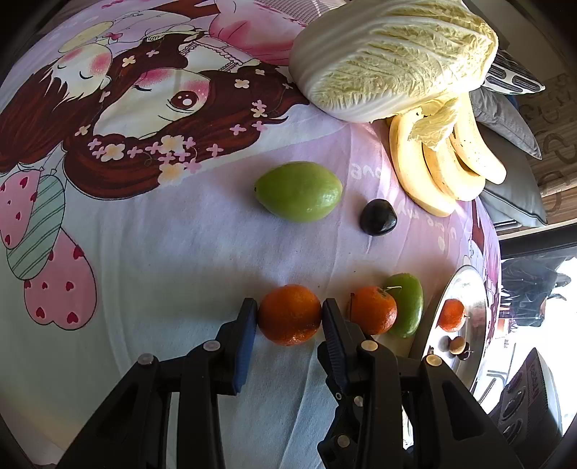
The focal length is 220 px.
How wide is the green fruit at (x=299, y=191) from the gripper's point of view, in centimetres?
3.7
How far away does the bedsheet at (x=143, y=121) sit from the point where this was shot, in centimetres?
11.0
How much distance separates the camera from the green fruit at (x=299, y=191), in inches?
4.8
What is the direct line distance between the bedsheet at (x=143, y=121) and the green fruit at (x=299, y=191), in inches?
4.7
